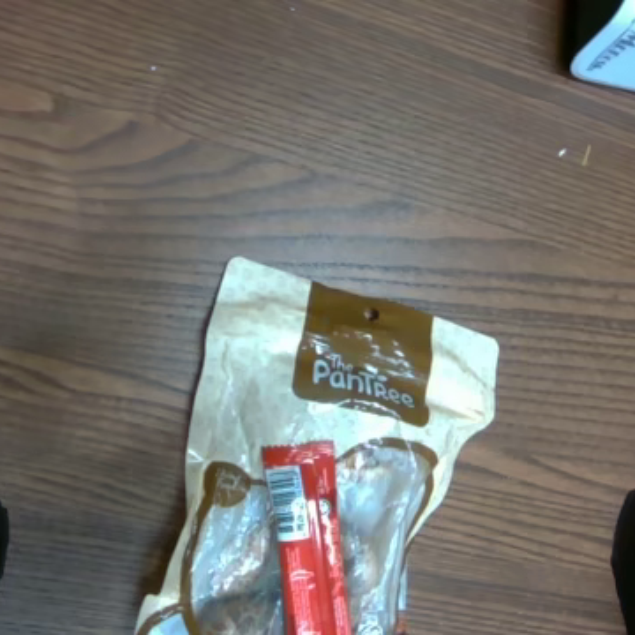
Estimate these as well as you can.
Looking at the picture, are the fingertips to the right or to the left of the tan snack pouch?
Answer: left
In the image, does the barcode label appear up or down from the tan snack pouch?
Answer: down
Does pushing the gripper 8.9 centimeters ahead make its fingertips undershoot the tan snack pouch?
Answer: yes
